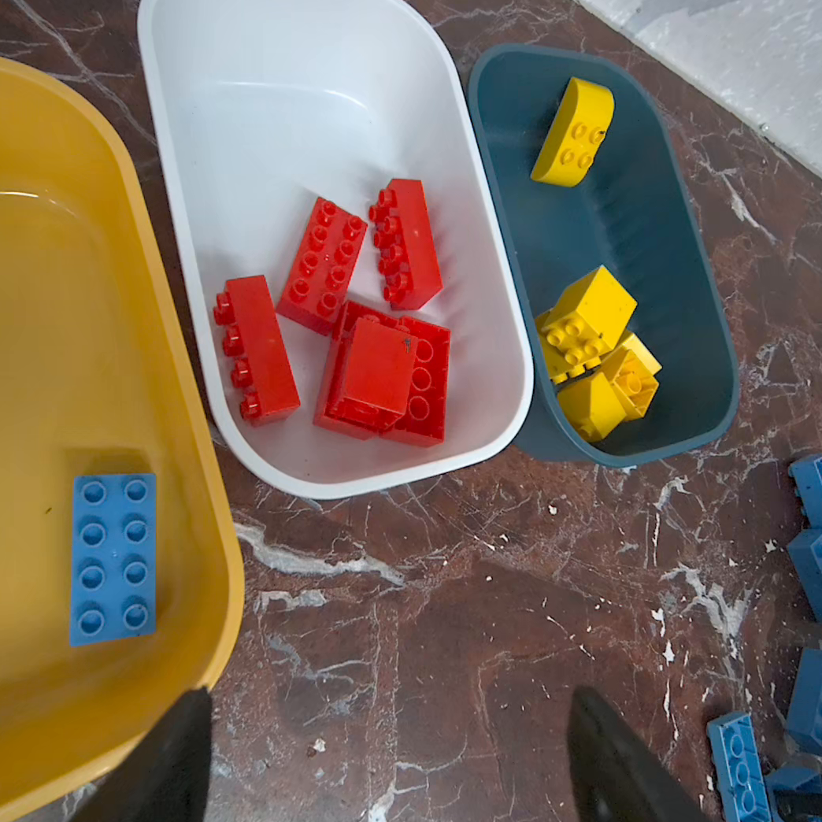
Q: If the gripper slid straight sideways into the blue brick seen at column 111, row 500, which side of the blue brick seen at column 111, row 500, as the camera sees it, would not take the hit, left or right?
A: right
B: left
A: B: left
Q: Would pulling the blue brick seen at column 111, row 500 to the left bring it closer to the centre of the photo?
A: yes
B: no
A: B: no
